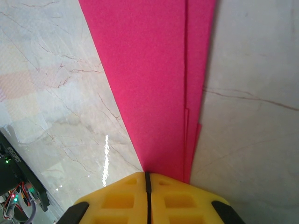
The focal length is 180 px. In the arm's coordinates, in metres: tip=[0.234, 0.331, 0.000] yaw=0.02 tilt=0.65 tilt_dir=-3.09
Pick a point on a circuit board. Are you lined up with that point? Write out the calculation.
Circuit board: pixel (14, 186)
Going straight down, the gripper lands at: (151, 180)
Offset right in the picture ≈ -0.296 m
Offset up in the picture ≈ -0.192 m
Picture right, in the arm's axes = (cos(yaw), sin(yaw)) = (cos(0.02), sin(0.02)) = (1.000, 0.020)
Picture up, in the arm's axes = (-sin(yaw), cos(yaw)) = (-0.020, 1.000)
Move = offset right × picture right + offset up × picture up = -0.296 × (1.000, 0.020) + (-0.192) × (-0.020, 1.000) = (-0.292, -0.198) m
Target = tip + move = (0.234, 0.331) + (-0.292, -0.198) = (-0.058, 0.133) m
Distance to move = √((-0.292)² + (-0.198)²) = 0.353 m
Lined up (within 0.02 m)? 0.353 ≥ 0.02, so no
